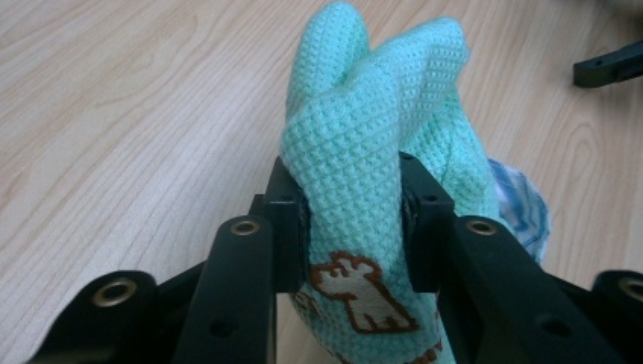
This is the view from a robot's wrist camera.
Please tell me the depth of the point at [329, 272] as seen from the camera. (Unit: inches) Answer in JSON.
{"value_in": 3.4}
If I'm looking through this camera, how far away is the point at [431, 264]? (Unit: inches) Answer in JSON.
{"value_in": 3.3}
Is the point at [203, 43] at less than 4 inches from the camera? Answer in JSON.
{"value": false}
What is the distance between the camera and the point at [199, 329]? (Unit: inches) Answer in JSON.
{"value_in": 2.0}
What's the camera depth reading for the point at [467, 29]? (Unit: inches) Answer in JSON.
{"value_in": 8.8}
